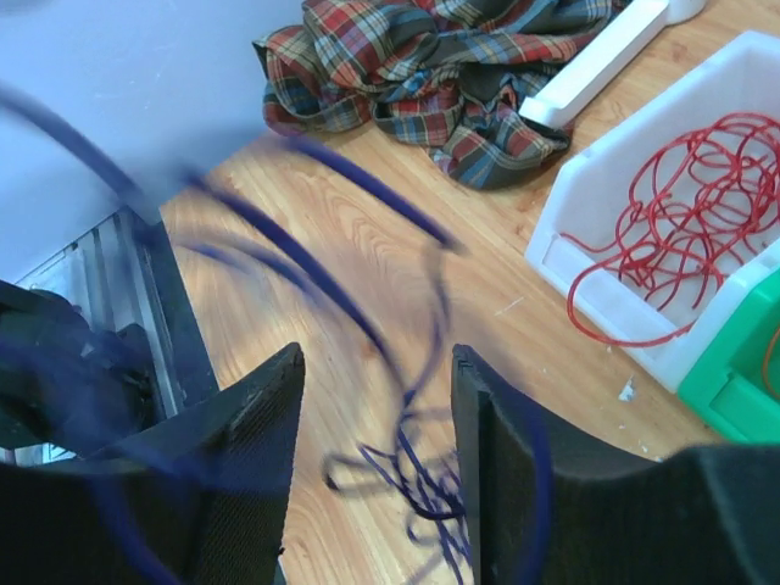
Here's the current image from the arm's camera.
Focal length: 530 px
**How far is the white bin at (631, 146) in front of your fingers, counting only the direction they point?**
About 179 millimeters, forward only.

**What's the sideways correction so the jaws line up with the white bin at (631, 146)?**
Roughly 141 millimeters to the right for the white bin at (631, 146).

